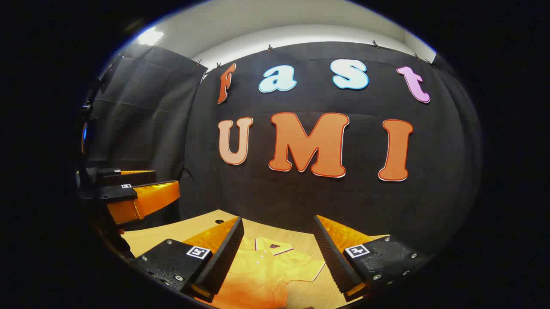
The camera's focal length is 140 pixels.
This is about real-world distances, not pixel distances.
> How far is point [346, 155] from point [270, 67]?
I'd say 68.3 centimeters.
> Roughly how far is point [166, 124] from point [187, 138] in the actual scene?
Estimated: 18.0 centimeters.
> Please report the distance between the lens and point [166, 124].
The depth is 64.9 centimeters.
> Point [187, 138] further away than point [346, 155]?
Yes.
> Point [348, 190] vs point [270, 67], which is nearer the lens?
Point [348, 190] is closer.
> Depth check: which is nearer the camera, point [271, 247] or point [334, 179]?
The closer one is point [271, 247].
